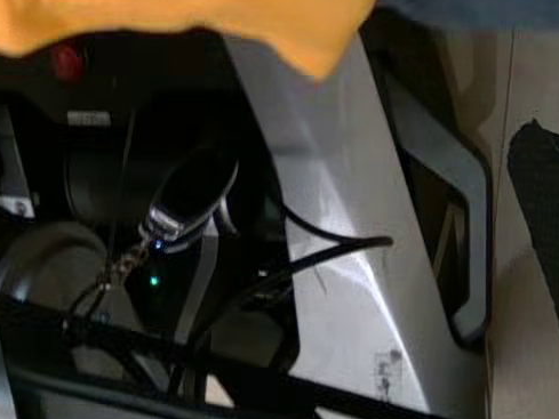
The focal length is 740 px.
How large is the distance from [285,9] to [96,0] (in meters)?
0.047

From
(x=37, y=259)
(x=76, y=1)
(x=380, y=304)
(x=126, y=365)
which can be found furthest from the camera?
(x=380, y=304)

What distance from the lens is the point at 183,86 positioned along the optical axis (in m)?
0.555

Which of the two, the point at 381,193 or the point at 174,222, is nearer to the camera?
the point at 174,222

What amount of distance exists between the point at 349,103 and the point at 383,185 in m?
0.068

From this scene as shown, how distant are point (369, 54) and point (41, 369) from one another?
342 mm

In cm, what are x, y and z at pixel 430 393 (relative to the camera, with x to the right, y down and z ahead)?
(10.9, 13.6, 58.3)

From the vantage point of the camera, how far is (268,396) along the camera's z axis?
25.2 centimetres

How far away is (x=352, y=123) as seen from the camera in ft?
1.604

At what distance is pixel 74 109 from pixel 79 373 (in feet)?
1.227

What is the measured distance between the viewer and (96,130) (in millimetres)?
613

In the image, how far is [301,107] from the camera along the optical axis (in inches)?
18.96

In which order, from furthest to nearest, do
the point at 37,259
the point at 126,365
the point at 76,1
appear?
the point at 37,259
the point at 126,365
the point at 76,1

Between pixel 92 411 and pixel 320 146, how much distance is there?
0.900 feet

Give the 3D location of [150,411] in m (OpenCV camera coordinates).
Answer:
(-0.043, 0.067, 0.247)

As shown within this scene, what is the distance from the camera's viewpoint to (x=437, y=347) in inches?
23.09

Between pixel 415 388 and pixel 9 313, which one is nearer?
pixel 9 313

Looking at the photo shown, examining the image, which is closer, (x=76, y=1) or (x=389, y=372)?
(x=76, y=1)

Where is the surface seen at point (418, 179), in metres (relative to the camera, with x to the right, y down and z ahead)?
(0.100, -0.023, 0.560)

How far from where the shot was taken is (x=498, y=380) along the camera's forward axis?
883 mm

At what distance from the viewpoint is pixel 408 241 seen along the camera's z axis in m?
0.548

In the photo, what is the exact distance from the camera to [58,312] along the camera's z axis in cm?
30.5

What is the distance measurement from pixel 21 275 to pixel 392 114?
28.0 centimetres
